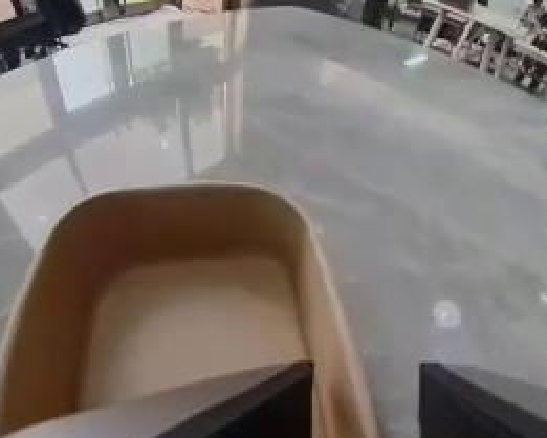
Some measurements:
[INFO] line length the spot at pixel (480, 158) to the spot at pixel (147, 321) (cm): 32
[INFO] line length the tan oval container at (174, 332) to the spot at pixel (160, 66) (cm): 34
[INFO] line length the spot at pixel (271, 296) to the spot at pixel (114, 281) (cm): 8
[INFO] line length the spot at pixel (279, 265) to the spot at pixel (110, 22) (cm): 401
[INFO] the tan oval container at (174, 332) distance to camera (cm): 14
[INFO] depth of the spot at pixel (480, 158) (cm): 28
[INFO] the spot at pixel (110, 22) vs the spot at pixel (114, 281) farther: spot at pixel (110, 22)
